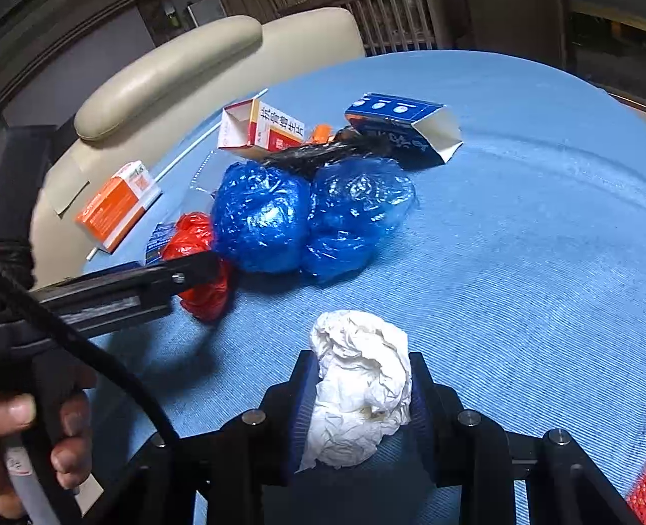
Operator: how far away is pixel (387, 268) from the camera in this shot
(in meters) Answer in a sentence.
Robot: From where the picture was taken, pixel (387, 268) is about 0.185 meters away.
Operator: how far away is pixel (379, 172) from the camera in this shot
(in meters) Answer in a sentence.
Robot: From where the picture was taken, pixel (379, 172) is about 0.167 meters away.
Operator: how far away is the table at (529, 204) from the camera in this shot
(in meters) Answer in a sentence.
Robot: From where the picture was taken, the table at (529, 204) is about 0.177 meters away.
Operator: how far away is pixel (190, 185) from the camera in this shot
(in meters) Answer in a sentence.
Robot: From where the picture was taken, pixel (190, 185) is about 0.412 meters away.
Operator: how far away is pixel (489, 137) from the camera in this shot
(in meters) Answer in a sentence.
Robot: From where the picture was taken, pixel (489, 137) is about 0.245 meters away.
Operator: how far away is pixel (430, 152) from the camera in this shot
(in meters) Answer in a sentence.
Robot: From where the picture was taken, pixel (430, 152) is about 0.232 meters away.
